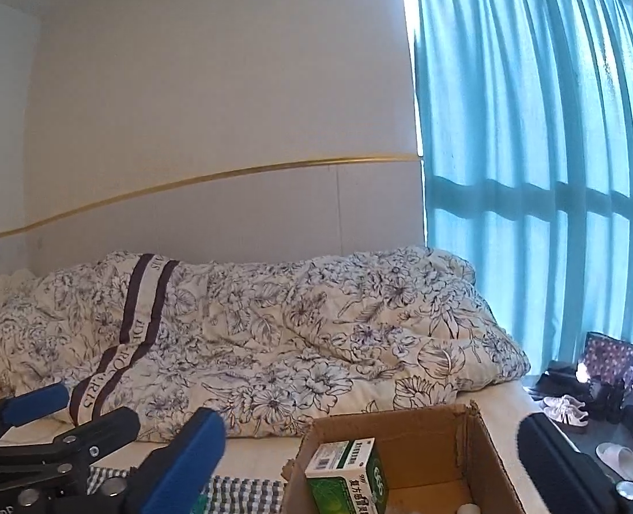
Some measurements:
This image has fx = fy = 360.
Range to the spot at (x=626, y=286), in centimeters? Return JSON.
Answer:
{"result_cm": 137.5}
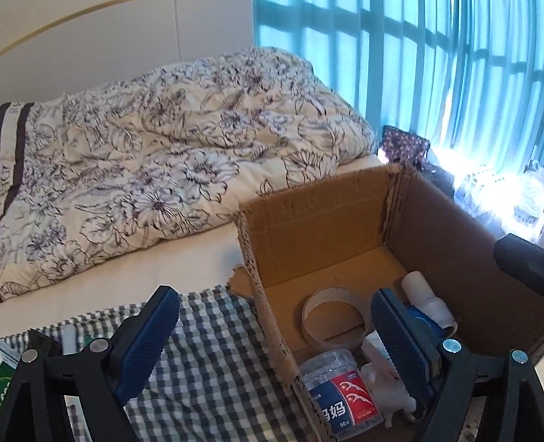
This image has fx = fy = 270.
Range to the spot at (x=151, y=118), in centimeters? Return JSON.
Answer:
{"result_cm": 61.2}
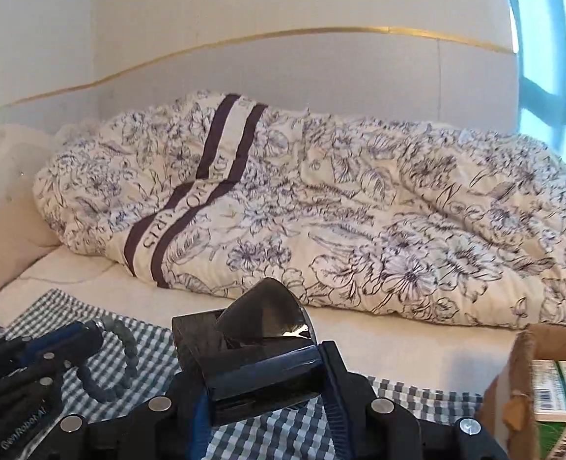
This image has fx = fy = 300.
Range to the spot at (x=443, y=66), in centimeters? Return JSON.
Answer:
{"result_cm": 89.0}
